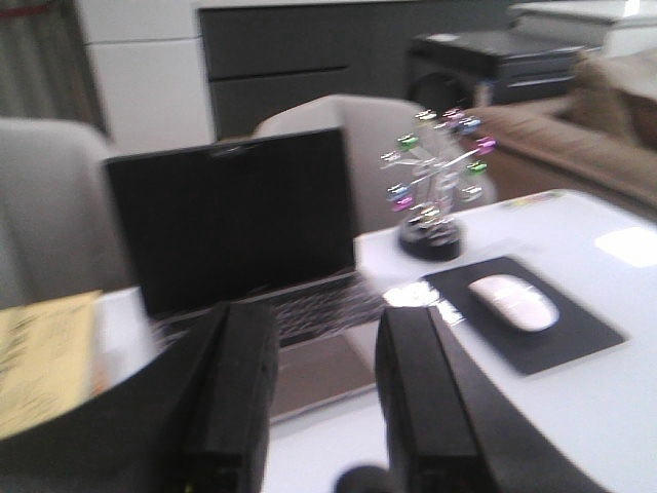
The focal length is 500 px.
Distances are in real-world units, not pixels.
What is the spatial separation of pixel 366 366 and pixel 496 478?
506 millimetres

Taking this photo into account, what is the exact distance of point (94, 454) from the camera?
0.204 feet

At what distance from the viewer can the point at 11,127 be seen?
852 millimetres

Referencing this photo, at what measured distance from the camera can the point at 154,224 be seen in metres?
0.594

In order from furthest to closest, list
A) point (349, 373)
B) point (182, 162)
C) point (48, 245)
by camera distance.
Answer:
1. point (48, 245)
2. point (182, 162)
3. point (349, 373)

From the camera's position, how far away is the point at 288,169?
64.2 cm

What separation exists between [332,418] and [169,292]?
0.259 m

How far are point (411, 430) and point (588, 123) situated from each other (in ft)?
5.885

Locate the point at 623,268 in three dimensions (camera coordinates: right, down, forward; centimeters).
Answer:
(42.6, 6.5, 73.6)

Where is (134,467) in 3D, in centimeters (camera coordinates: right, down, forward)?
(-2.3, 2.9, 6.1)

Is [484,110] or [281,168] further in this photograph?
[484,110]

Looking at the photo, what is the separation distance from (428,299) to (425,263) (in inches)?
3.50

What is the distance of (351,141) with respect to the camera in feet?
3.258

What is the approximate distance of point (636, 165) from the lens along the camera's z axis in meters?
1.263

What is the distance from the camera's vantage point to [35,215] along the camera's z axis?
2.910 feet

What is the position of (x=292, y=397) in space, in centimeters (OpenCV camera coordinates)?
(-3.8, 17.8, 51.6)

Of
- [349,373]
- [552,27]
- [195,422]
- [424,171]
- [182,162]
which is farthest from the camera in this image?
[552,27]

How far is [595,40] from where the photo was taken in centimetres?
203.4

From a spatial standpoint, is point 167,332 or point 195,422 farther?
point 167,332

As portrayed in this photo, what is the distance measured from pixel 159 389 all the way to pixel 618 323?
26.72 inches

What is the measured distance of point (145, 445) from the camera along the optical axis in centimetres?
6.5

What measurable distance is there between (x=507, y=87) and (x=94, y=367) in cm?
176.4

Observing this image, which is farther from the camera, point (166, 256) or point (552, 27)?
point (552, 27)
